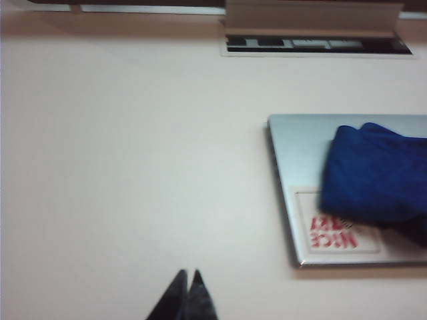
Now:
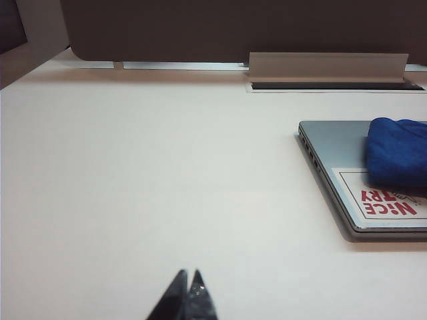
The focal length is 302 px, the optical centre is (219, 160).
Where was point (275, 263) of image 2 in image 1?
[225, 297]
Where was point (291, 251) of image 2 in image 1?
[241, 282]
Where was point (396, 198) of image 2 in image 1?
[343, 226]
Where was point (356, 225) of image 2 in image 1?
[300, 260]
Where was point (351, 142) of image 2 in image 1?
[316, 148]
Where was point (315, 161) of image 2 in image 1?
[277, 172]
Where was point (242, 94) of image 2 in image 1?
[216, 58]
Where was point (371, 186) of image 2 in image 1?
[322, 211]
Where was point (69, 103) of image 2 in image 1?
[25, 75]
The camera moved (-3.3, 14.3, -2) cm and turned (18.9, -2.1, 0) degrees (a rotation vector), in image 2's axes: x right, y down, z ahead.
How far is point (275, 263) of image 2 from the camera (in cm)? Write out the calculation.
In image 1: (225, 297)
Lens distortion: small
With the camera's turn undone = (225, 297) rotated by (-18.9, 2.1, 0) degrees = (239, 445)
Parallax in y = 445 - 263 = 182 px
Pixels from centre = 445 - 160 = 285 px
Depth = (focal length * move down - pixels from centre * move ahead) / parallax = (302 * 14.3 - 285 * (-2)) / 182 = (4318.6 - (-570)) / 182 = 4888.6 / 182 = 26.9 cm
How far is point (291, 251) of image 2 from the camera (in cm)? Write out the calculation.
In image 1: (241, 282)
Lens distortion: small
With the camera's turn undone = (241, 282) rotated by (-18.9, 2.1, 0) degrees = (259, 422)
Parallax in y = 422 - 251 = 171 px
Pixels from centre = 422 - 160 = 262 px
Depth = (focal length * move down - pixels from centre * move ahead) / parallax = (302 * 14.3 - 262 * (-2)) / 171 = (4318.6 - (-524)) / 171 = 4842.6 / 171 = 28.3 cm
